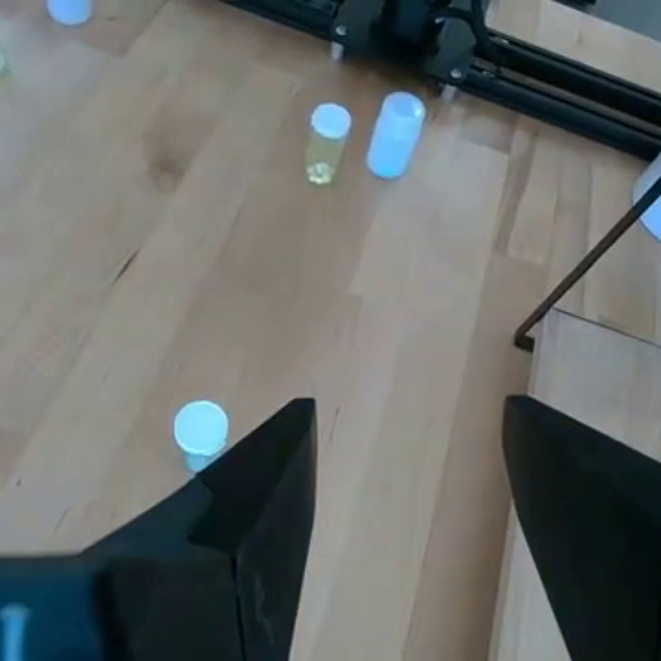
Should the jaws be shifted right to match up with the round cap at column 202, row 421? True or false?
False.
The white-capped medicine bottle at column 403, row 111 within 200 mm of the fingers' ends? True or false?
False.
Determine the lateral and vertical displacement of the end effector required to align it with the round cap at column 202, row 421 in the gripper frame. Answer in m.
To line the gripper up with the round cap at column 202, row 421 in its own frame, it should move 0.091 m left and 0.093 m down.
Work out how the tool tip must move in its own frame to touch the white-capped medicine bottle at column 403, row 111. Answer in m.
It's 0.019 m right, 0.052 m up and 0.362 m forward in the gripper's frame.
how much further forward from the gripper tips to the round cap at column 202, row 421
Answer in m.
Around 0.167 m to go.
